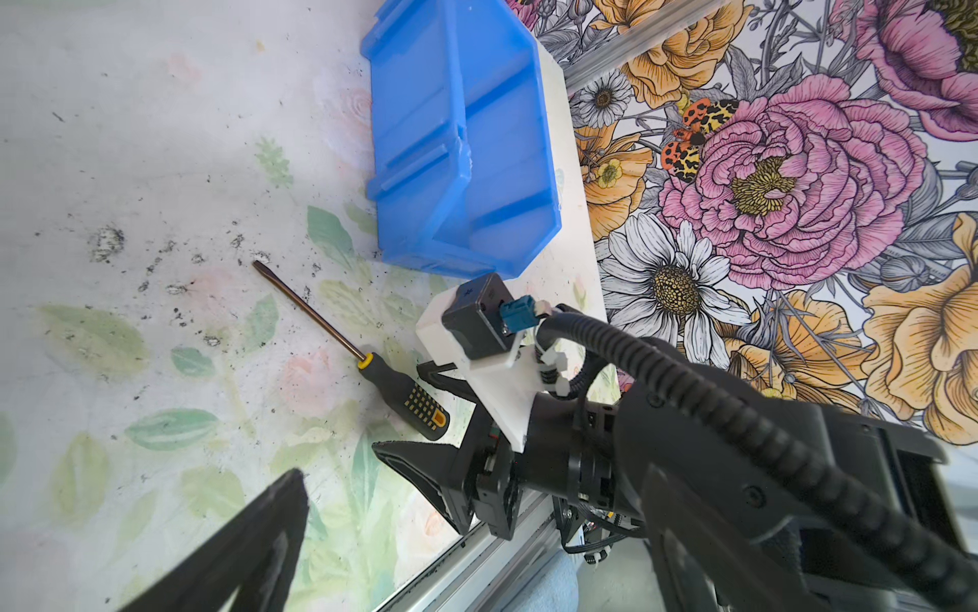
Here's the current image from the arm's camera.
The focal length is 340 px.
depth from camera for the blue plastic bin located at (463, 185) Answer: 240 mm
